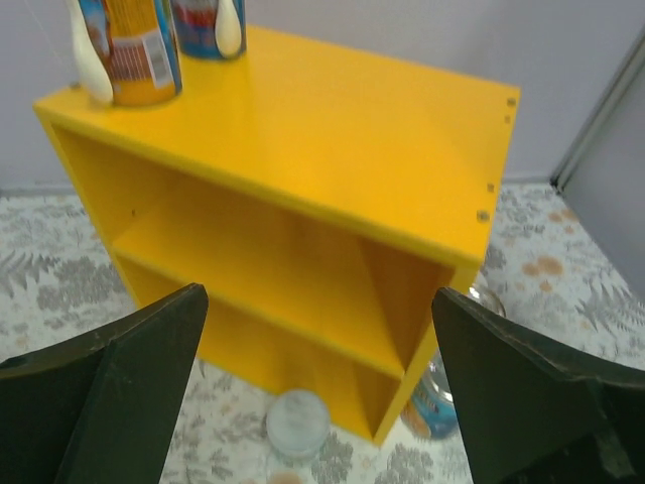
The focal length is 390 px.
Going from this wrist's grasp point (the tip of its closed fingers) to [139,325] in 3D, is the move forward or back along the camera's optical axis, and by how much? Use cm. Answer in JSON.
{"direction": "back", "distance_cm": 4.8}

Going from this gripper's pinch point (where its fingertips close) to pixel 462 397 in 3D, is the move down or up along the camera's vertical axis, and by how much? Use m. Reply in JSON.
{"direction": "down", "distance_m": 0.027}

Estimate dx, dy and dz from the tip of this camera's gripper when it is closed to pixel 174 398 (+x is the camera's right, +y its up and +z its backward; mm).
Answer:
(-43, -28, 28)

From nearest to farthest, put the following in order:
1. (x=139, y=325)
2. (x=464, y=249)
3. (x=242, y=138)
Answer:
(x=139, y=325) → (x=464, y=249) → (x=242, y=138)

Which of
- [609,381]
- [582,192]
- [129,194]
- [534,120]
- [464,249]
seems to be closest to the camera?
[609,381]

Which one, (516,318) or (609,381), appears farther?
(516,318)

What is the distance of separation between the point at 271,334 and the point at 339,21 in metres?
0.480

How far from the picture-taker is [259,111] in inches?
12.15

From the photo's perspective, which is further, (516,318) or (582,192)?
(582,192)

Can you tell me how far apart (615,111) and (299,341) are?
0.733m

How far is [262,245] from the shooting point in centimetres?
42.0

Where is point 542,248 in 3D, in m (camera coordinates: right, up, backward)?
(0.400, -0.002, -0.714)

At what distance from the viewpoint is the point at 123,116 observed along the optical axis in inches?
11.59

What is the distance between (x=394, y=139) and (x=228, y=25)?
0.183 meters

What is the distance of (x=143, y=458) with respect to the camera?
10.1 cm

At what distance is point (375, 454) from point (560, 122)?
2.365 ft

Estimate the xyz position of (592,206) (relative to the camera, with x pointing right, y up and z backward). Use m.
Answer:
(0.556, 0.086, -0.806)

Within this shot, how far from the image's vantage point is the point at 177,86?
315 mm

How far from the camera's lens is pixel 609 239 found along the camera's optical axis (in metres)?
0.767

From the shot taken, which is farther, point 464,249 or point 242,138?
point 242,138

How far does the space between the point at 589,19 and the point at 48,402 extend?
84.8 centimetres

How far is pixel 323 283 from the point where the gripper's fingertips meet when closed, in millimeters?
241

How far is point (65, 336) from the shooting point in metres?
0.544

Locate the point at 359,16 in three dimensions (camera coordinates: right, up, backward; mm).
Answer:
(53, 352, -593)

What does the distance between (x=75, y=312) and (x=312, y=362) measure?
35.7 cm

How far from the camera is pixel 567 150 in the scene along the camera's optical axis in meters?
0.836

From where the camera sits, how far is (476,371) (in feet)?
0.354
